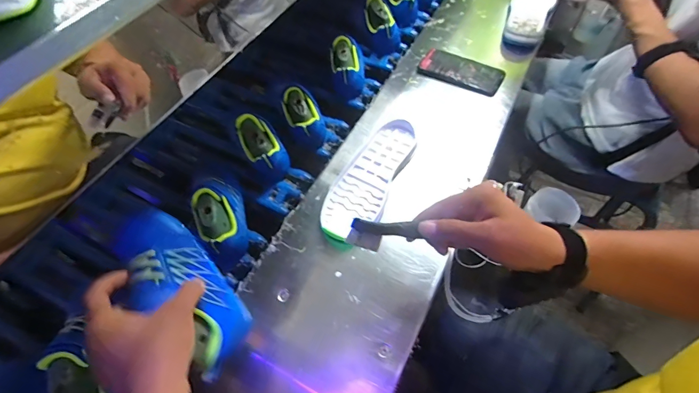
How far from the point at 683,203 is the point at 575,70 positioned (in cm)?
74.0

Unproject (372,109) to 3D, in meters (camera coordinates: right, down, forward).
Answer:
(0.043, -0.163, 0.683)

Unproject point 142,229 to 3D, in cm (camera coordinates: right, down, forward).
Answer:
(-22.7, 3.6, 39.9)

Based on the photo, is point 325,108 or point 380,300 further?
point 325,108

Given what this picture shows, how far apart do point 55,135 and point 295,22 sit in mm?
551

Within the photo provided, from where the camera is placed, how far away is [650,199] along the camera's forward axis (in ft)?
2.51

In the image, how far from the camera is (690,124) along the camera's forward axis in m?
0.50

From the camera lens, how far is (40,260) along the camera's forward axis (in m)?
0.55

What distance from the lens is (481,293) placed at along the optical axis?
600mm

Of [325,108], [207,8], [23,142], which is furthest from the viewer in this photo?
[207,8]

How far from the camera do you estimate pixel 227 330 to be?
381mm

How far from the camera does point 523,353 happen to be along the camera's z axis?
510 millimetres

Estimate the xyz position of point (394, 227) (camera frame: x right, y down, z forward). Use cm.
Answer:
(4.3, 2.9, 35.0)

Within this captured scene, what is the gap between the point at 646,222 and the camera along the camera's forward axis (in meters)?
0.80

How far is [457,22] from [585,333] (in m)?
0.96

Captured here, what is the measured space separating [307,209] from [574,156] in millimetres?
588

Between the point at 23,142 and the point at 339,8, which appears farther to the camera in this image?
the point at 339,8

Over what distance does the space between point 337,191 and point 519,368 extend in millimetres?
359

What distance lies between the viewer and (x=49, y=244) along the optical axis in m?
0.56

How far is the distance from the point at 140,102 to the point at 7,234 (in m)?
0.34

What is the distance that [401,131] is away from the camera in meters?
0.63

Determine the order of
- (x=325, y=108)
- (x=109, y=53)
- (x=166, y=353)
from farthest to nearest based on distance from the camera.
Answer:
(x=325, y=108)
(x=109, y=53)
(x=166, y=353)

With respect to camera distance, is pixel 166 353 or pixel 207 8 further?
pixel 207 8
